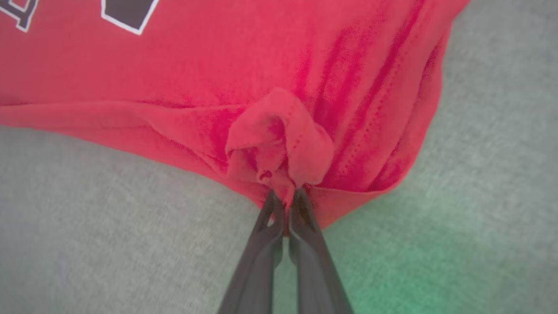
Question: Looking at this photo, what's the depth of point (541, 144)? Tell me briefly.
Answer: Around 10 centimetres.

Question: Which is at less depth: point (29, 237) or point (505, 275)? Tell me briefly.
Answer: Point (505, 275) is nearer the lens.

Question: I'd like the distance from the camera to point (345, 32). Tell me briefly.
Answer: About 10 centimetres.

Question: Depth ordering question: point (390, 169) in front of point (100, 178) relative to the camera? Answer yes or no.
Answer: yes

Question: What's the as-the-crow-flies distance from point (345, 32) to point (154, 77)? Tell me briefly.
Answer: They're about 10 centimetres apart.

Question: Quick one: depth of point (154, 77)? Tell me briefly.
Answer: The depth is 13 centimetres.

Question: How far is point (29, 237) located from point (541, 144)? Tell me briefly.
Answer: That's roughly 30 centimetres.

